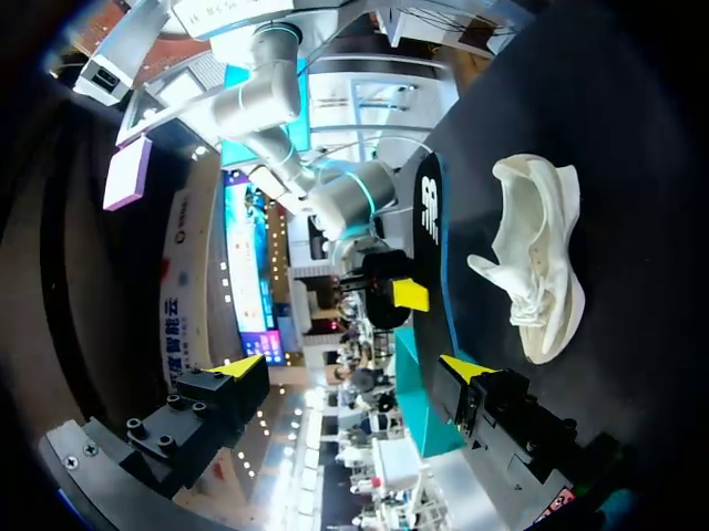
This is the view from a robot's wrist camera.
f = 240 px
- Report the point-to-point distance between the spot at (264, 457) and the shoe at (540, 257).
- 752 cm
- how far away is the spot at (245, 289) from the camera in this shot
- 676 cm
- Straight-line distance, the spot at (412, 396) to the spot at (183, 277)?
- 624 cm
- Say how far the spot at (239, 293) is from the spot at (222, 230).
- 204 cm
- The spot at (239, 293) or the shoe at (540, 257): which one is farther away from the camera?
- The spot at (239, 293)
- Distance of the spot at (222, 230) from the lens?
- 615 cm
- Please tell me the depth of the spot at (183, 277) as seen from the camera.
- 496 cm
